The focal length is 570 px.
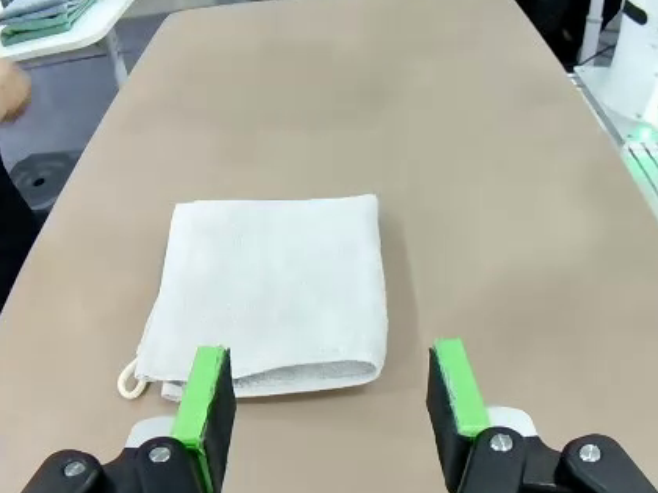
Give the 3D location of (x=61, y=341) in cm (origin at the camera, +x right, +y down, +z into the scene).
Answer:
(-21.6, 7.9, 42.3)

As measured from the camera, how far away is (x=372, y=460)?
340 millimetres

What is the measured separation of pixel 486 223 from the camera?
0.483 meters

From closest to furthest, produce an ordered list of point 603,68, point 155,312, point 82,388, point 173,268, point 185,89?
point 82,388, point 155,312, point 173,268, point 185,89, point 603,68

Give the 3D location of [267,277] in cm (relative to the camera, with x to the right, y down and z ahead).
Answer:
(-5.0, 2.5, 45.6)

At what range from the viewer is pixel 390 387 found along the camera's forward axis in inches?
14.88

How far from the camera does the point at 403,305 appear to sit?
0.427 meters

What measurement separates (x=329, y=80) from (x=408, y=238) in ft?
0.966

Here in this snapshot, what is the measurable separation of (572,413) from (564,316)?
8.4cm

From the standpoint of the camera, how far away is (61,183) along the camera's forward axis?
137.7 cm

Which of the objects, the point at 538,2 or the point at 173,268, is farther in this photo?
the point at 538,2

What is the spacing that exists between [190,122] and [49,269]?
0.249 meters

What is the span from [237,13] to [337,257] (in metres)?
0.592

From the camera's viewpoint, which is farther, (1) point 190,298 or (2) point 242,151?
(2) point 242,151

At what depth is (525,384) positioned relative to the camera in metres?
0.367

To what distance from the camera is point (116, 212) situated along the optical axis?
0.535 metres

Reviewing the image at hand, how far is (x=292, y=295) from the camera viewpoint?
44.2cm

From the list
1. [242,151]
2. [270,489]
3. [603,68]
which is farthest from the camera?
[603,68]

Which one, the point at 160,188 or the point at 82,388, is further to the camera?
the point at 160,188

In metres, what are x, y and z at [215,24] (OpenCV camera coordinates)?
(-0.185, -0.358, 0.858)

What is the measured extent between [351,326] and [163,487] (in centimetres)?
33.4

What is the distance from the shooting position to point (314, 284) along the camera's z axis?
448 mm

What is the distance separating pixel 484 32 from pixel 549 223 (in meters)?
0.412
